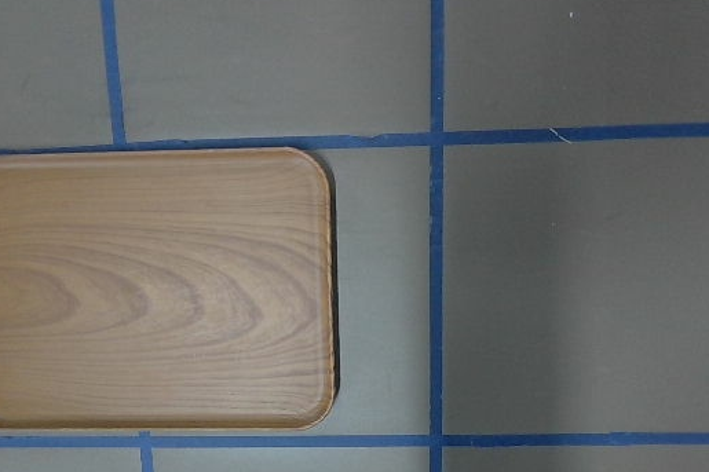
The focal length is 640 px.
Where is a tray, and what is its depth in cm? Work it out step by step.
Position in the image: (132, 288)
Endpoints: (133, 153), (139, 427)
Apparent span = sqrt((139 - 133)^2 + (427 - 153)^2) = 274 px
True span: about 22.3 cm
Distance = focal length * true span / apparent span = 640 * 22.3 / 274 = 52.1 cm
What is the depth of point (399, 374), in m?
0.515
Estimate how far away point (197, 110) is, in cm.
48.5
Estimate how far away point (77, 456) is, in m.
0.542
